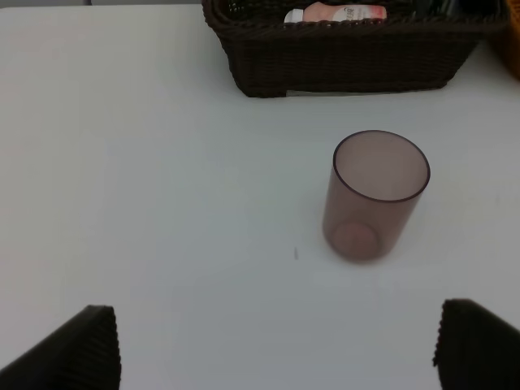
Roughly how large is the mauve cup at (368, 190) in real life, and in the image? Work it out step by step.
Physical span ≈ 10.3 cm
Edges: (336, 250), (398, 136)
Span in pixels = √((398 − 336)² + (250 − 136)²) = 130 px
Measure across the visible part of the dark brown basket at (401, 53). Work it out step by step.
Physical span ≈ 24.7 cm
Edges: (223, 48), (472, 48)
Span in pixels = 472 − 223 = 249 px
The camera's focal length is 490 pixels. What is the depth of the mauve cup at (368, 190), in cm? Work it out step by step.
Distance from the camera = focal length × physical span / span in pixels = 490 × 10.3 / 130 = 38.8 cm
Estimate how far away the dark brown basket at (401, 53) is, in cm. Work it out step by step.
Distance from the camera = focal length × physical span / span in pixels = 490 × 24.7 / 249 = 48.6 cm
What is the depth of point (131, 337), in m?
0.364
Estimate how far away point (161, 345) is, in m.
0.361
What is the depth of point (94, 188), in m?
0.446
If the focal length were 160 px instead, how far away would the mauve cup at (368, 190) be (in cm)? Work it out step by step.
Distance from the camera = focal length × physical span / span in pixels = 160 × 10.3 / 130 = 12.7 cm
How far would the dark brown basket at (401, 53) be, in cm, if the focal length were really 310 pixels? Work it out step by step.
Distance from the camera = focal length × physical span / span in pixels = 310 × 24.7 / 249 = 30.8 cm
